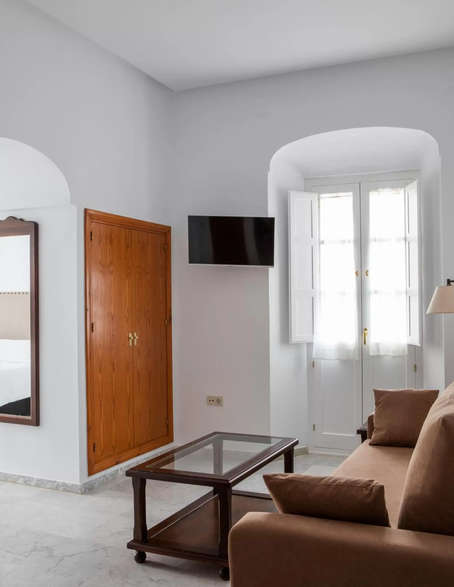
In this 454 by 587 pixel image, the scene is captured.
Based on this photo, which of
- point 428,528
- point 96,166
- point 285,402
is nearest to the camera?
point 428,528

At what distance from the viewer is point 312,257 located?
5383 millimetres

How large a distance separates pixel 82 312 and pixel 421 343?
111 inches

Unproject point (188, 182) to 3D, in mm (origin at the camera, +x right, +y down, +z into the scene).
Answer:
(-364, -1055, 5362)

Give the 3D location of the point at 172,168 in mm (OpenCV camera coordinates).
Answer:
(-520, -1205, 5432)

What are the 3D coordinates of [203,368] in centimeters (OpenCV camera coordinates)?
(-22, 70, 530)

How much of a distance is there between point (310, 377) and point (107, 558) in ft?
9.53

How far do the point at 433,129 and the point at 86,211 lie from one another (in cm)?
279

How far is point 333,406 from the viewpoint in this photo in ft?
17.7

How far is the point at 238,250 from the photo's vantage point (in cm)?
492

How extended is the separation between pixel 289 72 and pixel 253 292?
1.96 metres

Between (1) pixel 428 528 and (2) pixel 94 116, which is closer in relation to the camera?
(1) pixel 428 528

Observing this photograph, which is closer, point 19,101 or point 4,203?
point 19,101

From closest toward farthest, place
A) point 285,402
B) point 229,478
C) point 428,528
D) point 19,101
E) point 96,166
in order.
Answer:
point 428,528 → point 229,478 → point 19,101 → point 96,166 → point 285,402

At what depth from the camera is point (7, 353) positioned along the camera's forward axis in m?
4.43

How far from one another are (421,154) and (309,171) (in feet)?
3.46

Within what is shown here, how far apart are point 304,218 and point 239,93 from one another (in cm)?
128

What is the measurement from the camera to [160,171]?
17.2 ft

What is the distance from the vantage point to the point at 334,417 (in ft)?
17.7

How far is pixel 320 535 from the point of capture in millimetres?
1725

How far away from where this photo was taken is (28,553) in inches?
124

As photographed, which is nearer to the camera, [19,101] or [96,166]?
[19,101]

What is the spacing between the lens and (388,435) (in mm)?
3514
